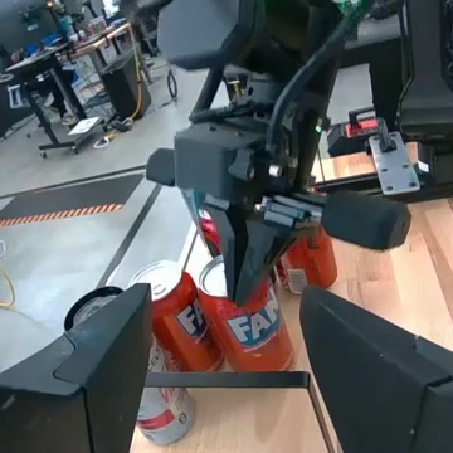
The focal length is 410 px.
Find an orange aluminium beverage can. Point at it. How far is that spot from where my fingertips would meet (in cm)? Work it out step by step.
Where the fingertips would meet: at (227, 301), depth ≈ 11.0 cm
Orange aluminium beverage can: at (249, 329), depth ≈ 34.5 cm
Forward = object depth - fingertip depth = 34.5 - 11.0 = 23.5 cm
Right of the fingertips ≈ 4.0 cm
Down from the fingertips ≈ 6.4 cm
Straight-line distance = √(forward² + right² + down²) = √(23.5² + 4.0² + 6.4²) = 24.7 cm
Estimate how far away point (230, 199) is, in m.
0.228
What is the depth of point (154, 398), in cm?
34.0
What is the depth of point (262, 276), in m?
0.298
